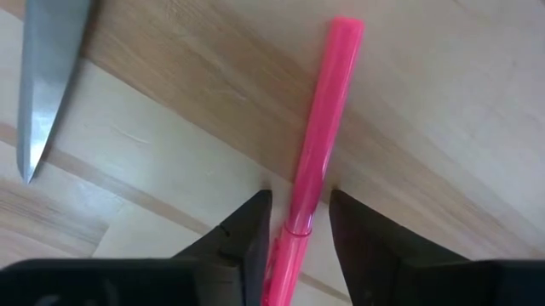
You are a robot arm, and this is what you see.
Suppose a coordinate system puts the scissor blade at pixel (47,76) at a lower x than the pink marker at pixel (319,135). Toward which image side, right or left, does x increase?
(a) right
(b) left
(a) right
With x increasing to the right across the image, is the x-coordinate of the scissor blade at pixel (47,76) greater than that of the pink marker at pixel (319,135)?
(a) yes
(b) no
(b) no
